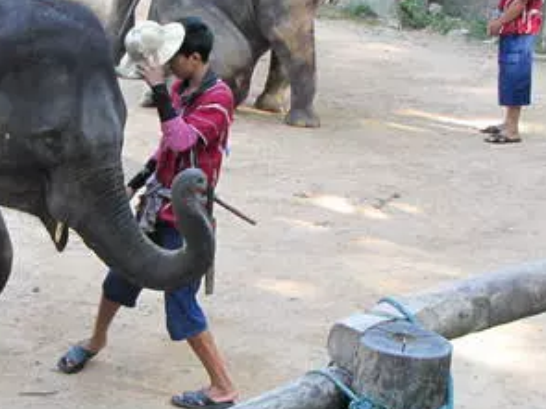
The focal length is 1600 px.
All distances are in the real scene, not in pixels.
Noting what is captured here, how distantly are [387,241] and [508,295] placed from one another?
4.01 m

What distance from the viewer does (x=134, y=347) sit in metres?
6.31

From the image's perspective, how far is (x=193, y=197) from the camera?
4.51 m

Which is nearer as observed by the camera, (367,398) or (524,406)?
(367,398)

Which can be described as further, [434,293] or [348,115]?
[348,115]

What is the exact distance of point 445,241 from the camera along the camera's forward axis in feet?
25.8

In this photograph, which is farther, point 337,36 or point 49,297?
point 337,36

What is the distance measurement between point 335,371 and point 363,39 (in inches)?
415

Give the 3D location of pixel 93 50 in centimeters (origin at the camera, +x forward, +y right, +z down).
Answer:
(515, -58, -50)

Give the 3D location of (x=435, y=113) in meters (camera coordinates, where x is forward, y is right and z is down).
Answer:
(10.81, 1.09, -0.61)

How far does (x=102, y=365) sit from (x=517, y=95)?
4.51 metres

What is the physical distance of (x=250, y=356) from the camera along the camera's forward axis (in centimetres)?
623

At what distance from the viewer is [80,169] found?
5.10 metres

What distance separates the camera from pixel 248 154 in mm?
9345

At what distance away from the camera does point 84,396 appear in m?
5.75

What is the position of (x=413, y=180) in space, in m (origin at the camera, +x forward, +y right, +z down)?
(9.02, 0.79, -0.14)

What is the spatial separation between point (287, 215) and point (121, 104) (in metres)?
2.98

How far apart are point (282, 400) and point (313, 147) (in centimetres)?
662

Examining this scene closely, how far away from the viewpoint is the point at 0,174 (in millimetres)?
5201

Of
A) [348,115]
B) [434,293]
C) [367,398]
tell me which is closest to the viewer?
[367,398]

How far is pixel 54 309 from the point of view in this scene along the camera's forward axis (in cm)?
668

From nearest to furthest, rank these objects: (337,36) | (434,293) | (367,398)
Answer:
(367,398)
(434,293)
(337,36)

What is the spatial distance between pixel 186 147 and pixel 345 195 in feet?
10.8
